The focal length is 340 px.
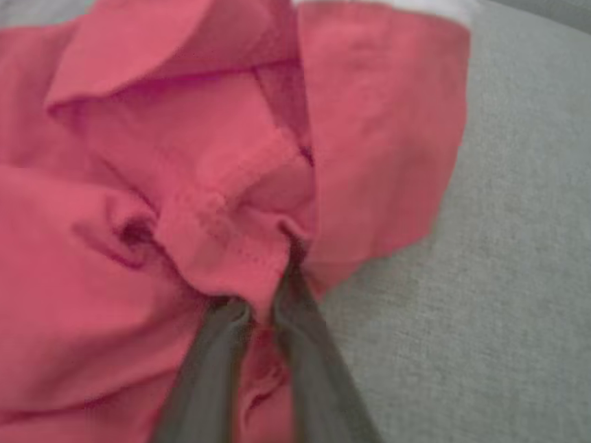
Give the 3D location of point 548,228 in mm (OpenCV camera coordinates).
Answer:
(98, 3, 137)

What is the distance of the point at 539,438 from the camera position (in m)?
0.10

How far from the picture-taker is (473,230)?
5.13 inches

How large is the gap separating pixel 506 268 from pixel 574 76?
150 mm

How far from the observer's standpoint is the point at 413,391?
0.328ft

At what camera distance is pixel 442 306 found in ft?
0.37

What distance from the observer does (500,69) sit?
0.19 metres

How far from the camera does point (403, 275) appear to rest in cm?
11.6

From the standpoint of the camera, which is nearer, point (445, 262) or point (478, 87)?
point (445, 262)

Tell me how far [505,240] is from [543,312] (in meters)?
0.03

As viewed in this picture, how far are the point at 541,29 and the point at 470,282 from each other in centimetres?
21.0

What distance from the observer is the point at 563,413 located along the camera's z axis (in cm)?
10.5

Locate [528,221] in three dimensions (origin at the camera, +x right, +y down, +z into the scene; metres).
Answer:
(0.090, 0.000, 0.137)

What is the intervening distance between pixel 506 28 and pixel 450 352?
0.21 metres

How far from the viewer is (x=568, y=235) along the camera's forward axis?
0.14m

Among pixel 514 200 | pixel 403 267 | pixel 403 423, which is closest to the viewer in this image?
pixel 403 423

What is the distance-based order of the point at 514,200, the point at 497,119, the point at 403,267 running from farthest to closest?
the point at 497,119 → the point at 514,200 → the point at 403,267

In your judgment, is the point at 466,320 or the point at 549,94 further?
the point at 549,94

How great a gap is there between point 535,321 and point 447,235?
0.129 feet

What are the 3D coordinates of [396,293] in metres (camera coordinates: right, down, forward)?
(0.033, 0.024, 0.113)

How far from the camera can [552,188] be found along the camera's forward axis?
0.487 feet

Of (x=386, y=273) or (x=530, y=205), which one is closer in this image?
(x=386, y=273)
